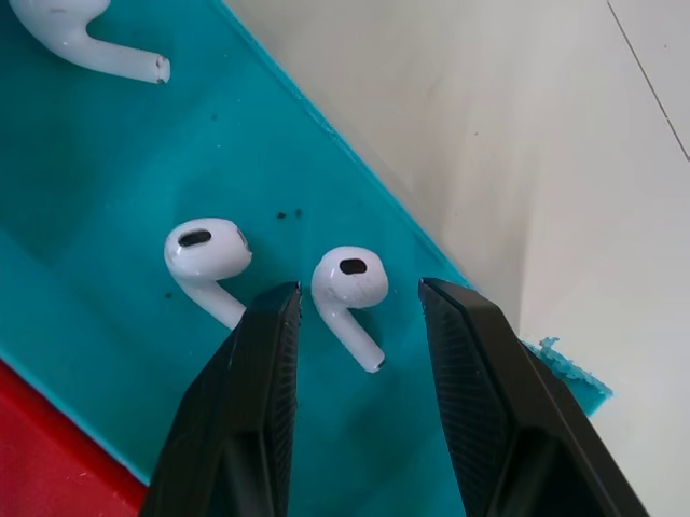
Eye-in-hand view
is the camera less than 20 cm away from pixel (441, 137)
Reply YES or NO.
YES
is the camera less than 10 cm away from pixel (480, 357)
Reply YES or NO.
YES
is the camera less than 28 cm away from pixel (394, 35)
Reply YES or NO.
YES
is the camera less than 6.7 cm away from pixel (400, 126)
Reply YES or NO.
NO
